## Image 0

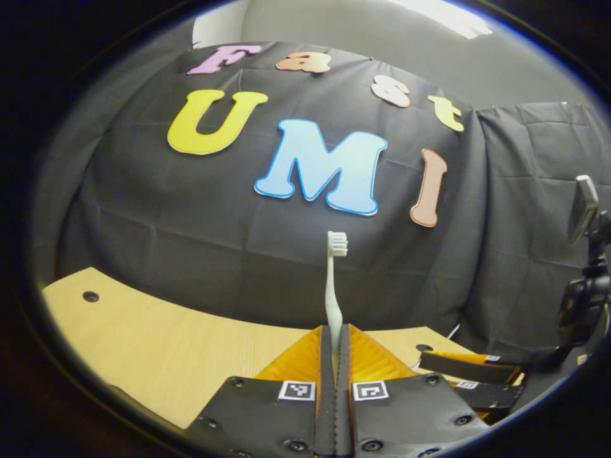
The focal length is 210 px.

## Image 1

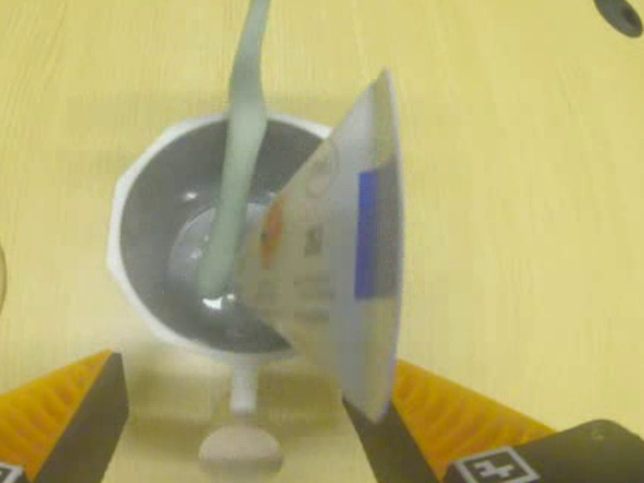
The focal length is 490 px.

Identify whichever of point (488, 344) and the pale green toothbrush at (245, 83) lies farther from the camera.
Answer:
point (488, 344)
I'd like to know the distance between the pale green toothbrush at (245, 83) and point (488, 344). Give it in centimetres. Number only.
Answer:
19.1
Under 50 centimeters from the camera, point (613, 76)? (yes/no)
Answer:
Yes.
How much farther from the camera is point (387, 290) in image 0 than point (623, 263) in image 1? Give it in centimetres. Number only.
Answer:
40.6
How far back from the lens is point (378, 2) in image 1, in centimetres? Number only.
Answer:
26.8
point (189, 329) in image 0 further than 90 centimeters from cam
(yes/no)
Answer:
No.
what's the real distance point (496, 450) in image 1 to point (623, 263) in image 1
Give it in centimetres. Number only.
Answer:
22.8
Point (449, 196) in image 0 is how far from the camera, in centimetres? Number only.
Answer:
71.2
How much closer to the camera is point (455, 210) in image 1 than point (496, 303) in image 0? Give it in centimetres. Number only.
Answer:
27.4
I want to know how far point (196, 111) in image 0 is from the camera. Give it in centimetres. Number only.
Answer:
57.5
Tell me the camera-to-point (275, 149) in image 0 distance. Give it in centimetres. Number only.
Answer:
63.0
